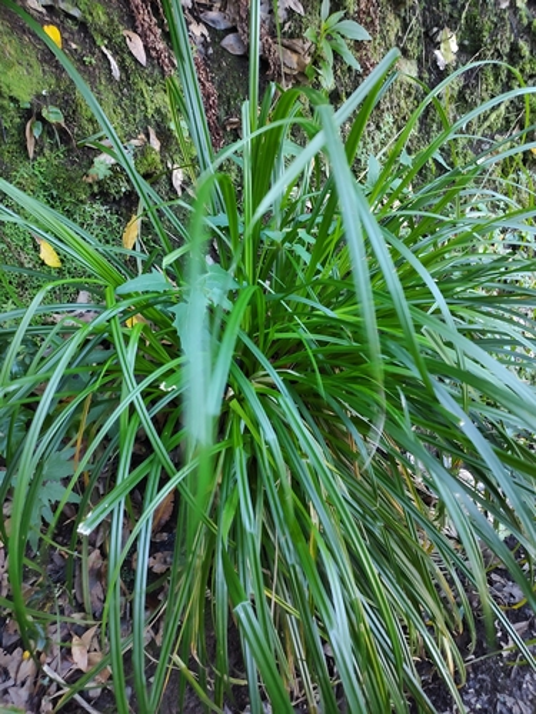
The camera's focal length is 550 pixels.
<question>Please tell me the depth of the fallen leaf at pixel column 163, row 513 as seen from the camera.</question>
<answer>60.3 cm</answer>
